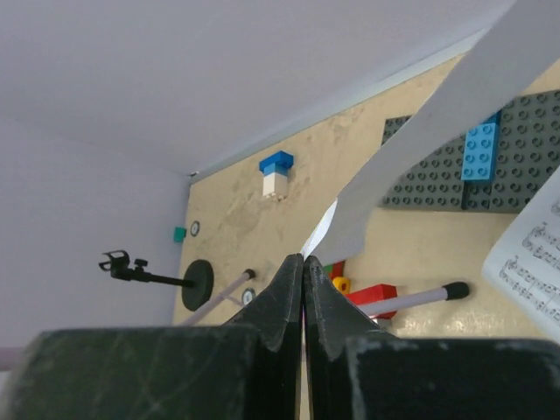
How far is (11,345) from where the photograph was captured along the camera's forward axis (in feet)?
2.51

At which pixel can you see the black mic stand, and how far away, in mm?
(198, 285), 837 mm

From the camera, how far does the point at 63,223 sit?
2.836 feet

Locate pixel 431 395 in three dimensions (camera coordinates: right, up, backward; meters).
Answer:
(0.012, -0.015, -0.029)

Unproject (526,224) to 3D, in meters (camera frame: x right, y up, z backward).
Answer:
(0.238, -0.014, -0.348)

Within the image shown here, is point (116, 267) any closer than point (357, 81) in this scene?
No

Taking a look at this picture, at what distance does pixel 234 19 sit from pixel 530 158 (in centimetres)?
40.3

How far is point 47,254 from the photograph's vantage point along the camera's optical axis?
834 millimetres

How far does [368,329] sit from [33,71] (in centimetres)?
78.5

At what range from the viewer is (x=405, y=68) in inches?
21.73

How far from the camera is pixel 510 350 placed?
3.1 centimetres

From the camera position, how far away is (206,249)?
2.894ft

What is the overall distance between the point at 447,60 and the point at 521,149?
0.606 ft

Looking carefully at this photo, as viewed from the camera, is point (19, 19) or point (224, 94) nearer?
point (19, 19)

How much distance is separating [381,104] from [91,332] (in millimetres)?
592

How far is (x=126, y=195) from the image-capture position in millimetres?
967

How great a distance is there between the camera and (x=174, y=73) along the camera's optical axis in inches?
25.27

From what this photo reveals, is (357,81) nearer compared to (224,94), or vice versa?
(357,81)
